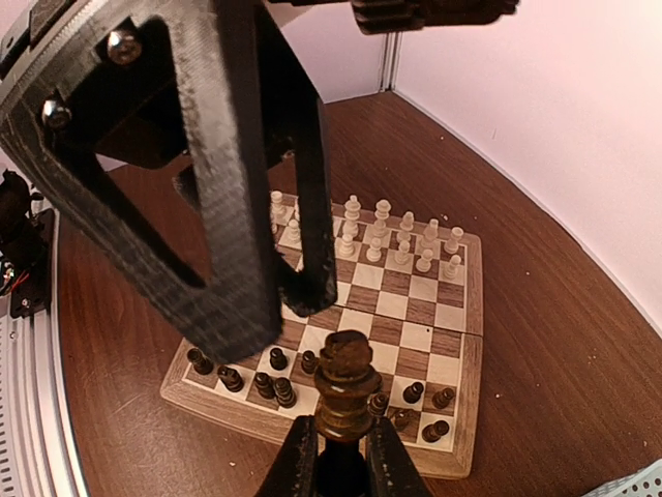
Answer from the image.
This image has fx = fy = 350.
### What's the distance to the point at (x=132, y=121) from the camera position, in cm?
8.9

### Of the two, the point at (x=149, y=89) and the point at (x=83, y=348), which is closest to the camera?
point at (x=149, y=89)

### Farther one, the point at (x=593, y=211) or the point at (x=352, y=57)?
point at (x=352, y=57)

### Ranking the point at (x=527, y=70) and the point at (x=48, y=374) by distance from the camera, which comes out farther?
point at (x=527, y=70)

### Work out how far the point at (x=149, y=89) is from the point at (x=48, y=374). Use cm.
40.8

